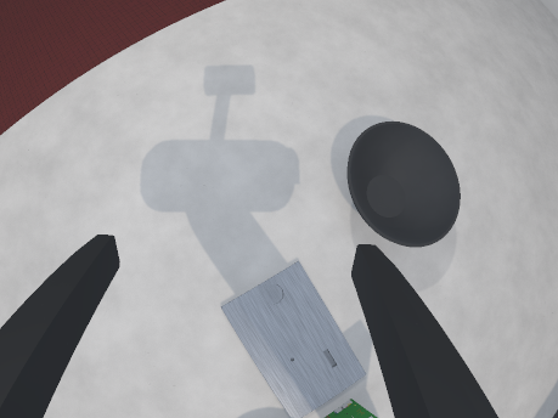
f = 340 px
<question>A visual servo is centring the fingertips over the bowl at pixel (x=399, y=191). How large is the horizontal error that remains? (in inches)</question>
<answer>8.2</answer>
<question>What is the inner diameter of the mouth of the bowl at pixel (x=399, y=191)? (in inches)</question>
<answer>5.3</answer>
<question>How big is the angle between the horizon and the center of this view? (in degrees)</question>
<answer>72</answer>
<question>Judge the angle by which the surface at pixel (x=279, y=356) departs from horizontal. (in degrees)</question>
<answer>0</answer>
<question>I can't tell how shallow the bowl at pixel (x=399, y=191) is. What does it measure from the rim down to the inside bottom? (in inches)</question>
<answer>2.2</answer>
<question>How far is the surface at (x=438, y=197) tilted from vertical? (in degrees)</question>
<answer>37</answer>
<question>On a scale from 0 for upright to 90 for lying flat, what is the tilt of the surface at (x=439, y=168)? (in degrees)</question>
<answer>31</answer>
